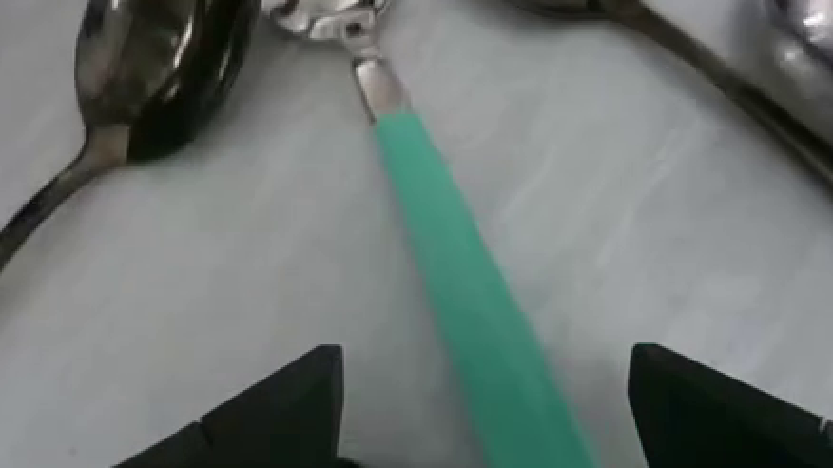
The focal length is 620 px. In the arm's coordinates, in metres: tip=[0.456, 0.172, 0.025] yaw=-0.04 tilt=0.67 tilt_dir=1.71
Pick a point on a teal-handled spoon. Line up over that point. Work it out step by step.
Teal-handled spoon: at (461, 305)
Where the gripper would land: (487, 375)
Offset right in the image ~ -0.005 m
Offset up in the image ~ 0.015 m
Image right, in the arm's axes = (cos(yaw), sin(yaw)) = (cos(-0.04), sin(-0.04)) = (0.999, -0.040)
Image up, in the arm's axes = (-sin(yaw), cos(yaw)) = (0.040, 0.999)
Move = offset right * image right + offset up * image up = -0.005 * (0.999, -0.040) + 0.015 * (0.040, 0.999) = (-0.004, 0.015) m
Goal = tip + move = (0.456, 0.172) + (-0.004, 0.015) = (0.452, 0.187) m
Length of the move = sqrt((-0.004)**2 + 0.015**2) = 0.016 m
Lined up to begin with (within 0.02 m)? 0.016 < 0.02, so yes
